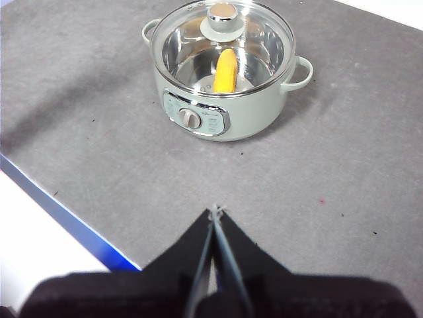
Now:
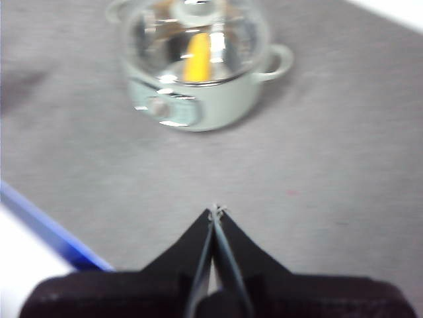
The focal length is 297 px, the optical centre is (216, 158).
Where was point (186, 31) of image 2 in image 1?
[213, 47]
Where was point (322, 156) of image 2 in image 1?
[351, 165]
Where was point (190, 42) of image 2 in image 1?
[216, 57]
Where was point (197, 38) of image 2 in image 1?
[224, 54]
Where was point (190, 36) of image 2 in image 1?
[216, 52]
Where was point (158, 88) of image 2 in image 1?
[187, 100]
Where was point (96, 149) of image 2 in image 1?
[131, 159]
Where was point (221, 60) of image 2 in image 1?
[247, 73]
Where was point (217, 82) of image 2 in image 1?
[243, 93]
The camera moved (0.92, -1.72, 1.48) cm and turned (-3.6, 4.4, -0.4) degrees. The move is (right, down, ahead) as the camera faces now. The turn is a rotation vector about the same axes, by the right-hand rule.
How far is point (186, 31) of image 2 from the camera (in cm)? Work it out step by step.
In image 1: (213, 47)
Lens distortion: small
Corrected for the turn = (213, 47) rotated by (3.6, -4.4, 0.4) degrees = (191, 25)
Disparity in y = 25 - 31 = -6 px, too small to triangulate
Estimated depth ≈ 55.2 cm
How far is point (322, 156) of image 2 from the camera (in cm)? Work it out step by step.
In image 1: (351, 165)
Lens distortion: small
Corrected for the turn = (351, 165) rotated by (3.6, -4.4, 0.4) degrees = (324, 147)
Disparity in y = 147 - 156 = -9 px, too small to triangulate
Estimated depth ≈ 53.1 cm
